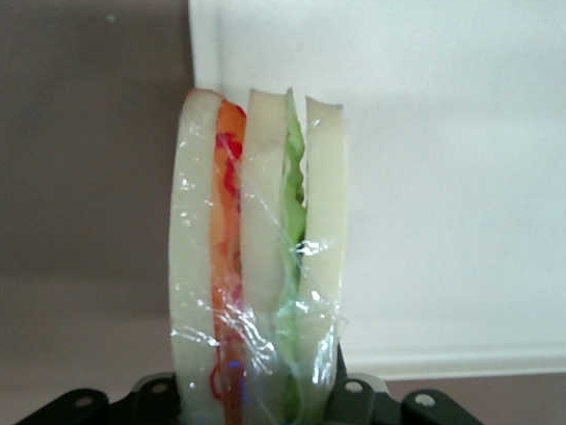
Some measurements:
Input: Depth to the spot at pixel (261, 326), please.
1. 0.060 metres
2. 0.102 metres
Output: 2. 0.102 metres
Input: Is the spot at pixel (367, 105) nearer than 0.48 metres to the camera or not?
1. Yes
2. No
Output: 1. Yes
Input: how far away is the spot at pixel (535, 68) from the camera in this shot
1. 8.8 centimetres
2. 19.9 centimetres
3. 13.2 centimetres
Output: 2. 19.9 centimetres
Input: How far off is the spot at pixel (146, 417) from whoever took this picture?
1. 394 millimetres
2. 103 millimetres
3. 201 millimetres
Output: 2. 103 millimetres
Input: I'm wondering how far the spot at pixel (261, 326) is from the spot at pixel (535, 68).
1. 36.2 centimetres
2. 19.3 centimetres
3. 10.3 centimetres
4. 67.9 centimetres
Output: 2. 19.3 centimetres
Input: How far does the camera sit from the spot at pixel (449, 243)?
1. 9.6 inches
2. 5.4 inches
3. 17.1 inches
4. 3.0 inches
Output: 1. 9.6 inches
